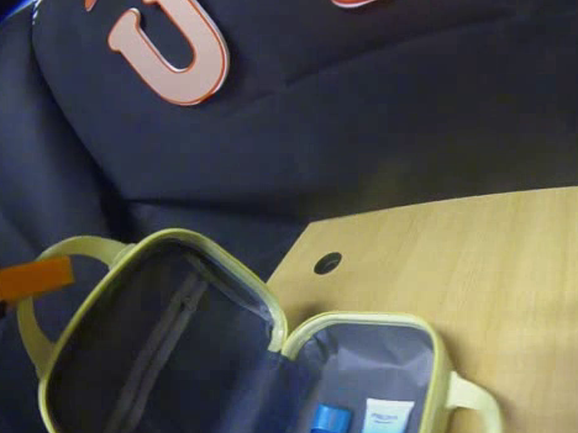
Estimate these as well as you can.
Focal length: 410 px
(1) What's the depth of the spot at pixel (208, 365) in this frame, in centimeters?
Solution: approximately 41.1 centimeters
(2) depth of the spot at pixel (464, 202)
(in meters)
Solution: approximately 0.585 meters
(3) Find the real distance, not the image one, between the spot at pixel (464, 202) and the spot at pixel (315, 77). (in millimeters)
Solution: approximately 324 millimeters
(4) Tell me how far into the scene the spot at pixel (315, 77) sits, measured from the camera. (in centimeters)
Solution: approximately 49.7 centimeters
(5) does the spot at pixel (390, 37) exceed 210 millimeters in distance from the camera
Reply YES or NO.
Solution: YES
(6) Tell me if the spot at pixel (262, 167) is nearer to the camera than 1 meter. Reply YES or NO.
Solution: YES
